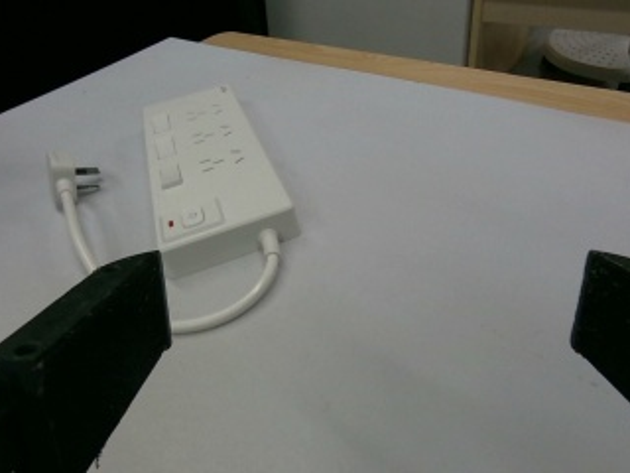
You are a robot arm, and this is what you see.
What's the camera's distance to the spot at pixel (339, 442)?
Looks like 18.0 cm.
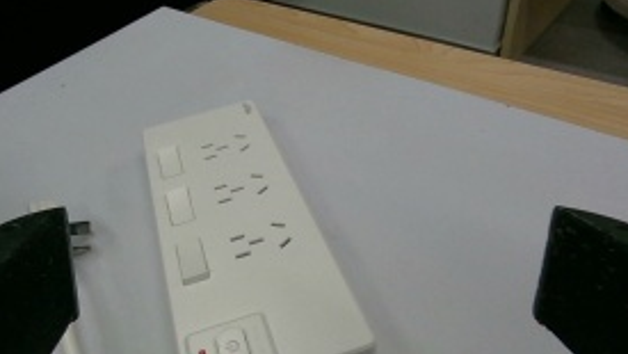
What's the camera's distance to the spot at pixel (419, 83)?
Looks like 40.9 cm.
